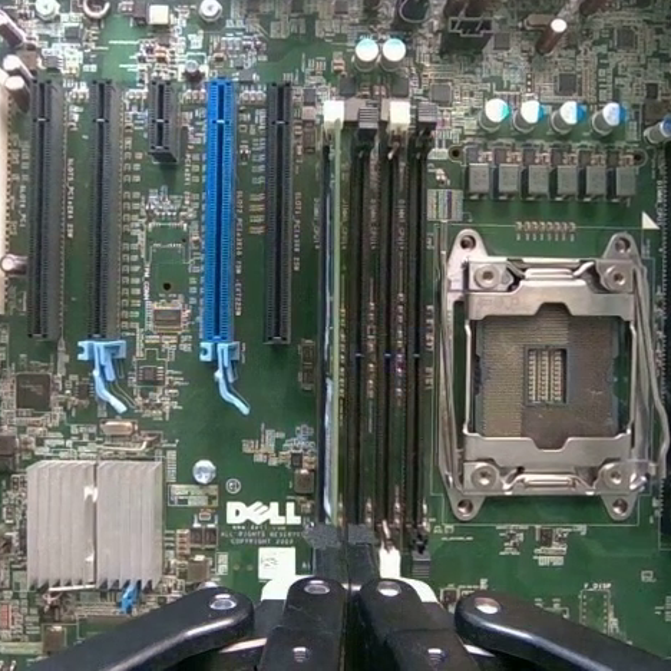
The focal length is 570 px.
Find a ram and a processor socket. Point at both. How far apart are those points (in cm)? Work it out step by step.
Ram: pixel (331, 311), depth ≈ 19.3 cm
Processor socket: pixel (555, 362), depth ≈ 20.2 cm
Gap across the image ≈ 8.2 cm
Depth gap = 20.2 − 19.3 = 0.9 cm
Total distance = √(gap across the image² + depth gap²) = √(8.2² + 0.9²) = 8.2 cm
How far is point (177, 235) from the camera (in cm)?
20.3
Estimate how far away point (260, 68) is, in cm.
20.4
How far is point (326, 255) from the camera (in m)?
0.201
